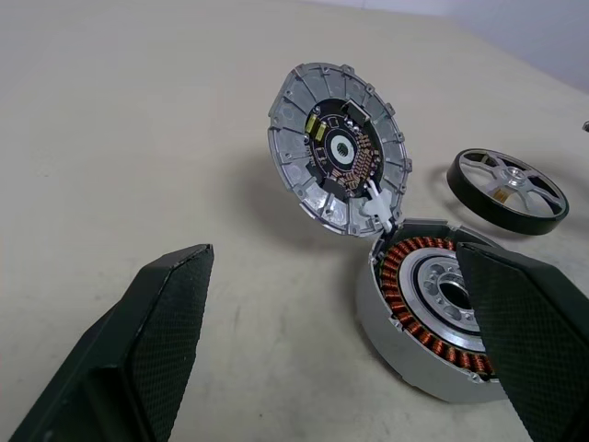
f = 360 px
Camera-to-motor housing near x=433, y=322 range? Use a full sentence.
The motor housing near x=433, y=322 appears at a camera distance of 6.0 inches.

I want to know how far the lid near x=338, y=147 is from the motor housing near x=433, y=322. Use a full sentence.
The motor housing near x=433, y=322 lies at a distance from the lid near x=338, y=147 of about 3.7 inches.

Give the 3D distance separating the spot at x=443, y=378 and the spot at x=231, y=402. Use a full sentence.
The actual distance between the spot at x=443, y=378 and the spot at x=231, y=402 is close to 3.2 inches.

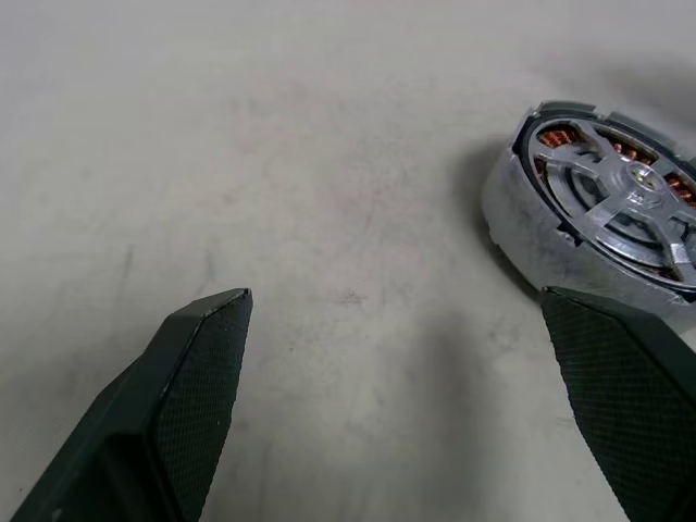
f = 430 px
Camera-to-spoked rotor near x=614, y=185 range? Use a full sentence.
The spoked rotor near x=614, y=185 appears at a camera distance of 5.7 inches.

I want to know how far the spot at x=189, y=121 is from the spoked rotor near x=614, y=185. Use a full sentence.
The spoked rotor near x=614, y=185 lies at a distance from the spot at x=189, y=121 of about 6.2 inches.

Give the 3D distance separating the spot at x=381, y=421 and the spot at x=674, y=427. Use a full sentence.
The actual distance between the spot at x=381, y=421 and the spot at x=674, y=427 is close to 2.6 inches.

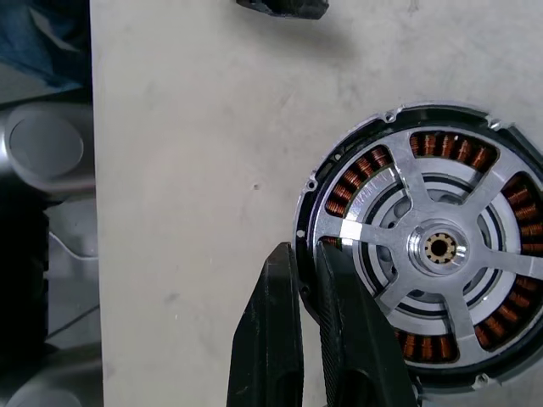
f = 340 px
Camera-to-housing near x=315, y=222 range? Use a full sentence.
The housing near x=315, y=222 appears at a camera distance of 3.9 inches.

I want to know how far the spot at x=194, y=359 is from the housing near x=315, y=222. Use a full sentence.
The housing near x=315, y=222 lies at a distance from the spot at x=194, y=359 of about 3.7 inches.

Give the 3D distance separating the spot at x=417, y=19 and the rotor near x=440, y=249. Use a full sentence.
The actual distance between the spot at x=417, y=19 and the rotor near x=440, y=249 is close to 4.5 inches.

